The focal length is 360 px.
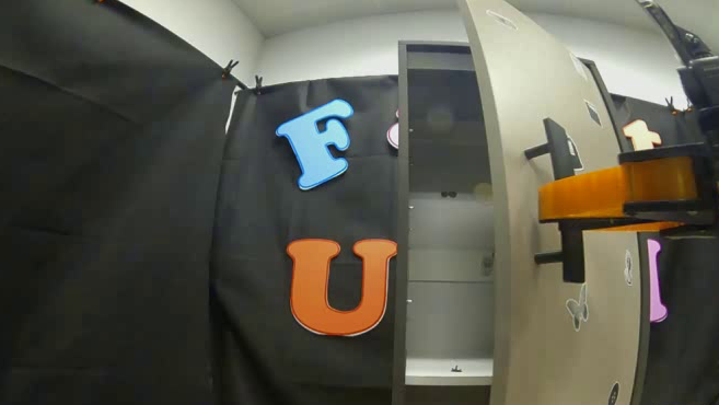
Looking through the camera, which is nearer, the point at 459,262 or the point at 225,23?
the point at 459,262

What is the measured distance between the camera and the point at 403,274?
17.14 inches

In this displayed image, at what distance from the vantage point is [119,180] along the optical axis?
0.73m

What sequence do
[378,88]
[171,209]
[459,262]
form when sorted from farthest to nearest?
[378,88], [171,209], [459,262]

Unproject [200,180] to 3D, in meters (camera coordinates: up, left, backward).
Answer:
(0.092, 0.459, -0.953)

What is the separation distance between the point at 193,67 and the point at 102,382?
1029mm

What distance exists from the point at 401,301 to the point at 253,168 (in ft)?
2.59

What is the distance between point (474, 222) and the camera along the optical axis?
0.69 meters

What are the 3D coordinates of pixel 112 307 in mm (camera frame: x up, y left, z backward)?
(-243, 599, -653)

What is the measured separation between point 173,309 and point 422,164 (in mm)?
741

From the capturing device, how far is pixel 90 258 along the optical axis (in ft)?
2.10

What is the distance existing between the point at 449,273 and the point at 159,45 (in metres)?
1.05

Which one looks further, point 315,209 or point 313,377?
point 315,209

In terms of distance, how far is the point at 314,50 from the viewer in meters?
1.80

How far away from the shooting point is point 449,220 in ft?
2.31

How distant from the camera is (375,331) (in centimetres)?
79.4

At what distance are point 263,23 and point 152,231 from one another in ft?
5.69

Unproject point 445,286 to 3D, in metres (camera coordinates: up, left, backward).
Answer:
(-0.186, -0.173, -0.664)

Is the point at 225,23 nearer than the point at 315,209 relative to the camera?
No

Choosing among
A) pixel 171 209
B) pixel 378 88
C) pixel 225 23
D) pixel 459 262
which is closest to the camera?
pixel 459 262

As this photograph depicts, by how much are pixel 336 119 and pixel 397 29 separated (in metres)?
1.06

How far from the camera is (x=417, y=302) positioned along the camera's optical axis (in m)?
0.66

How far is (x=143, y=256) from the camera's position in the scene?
755 millimetres
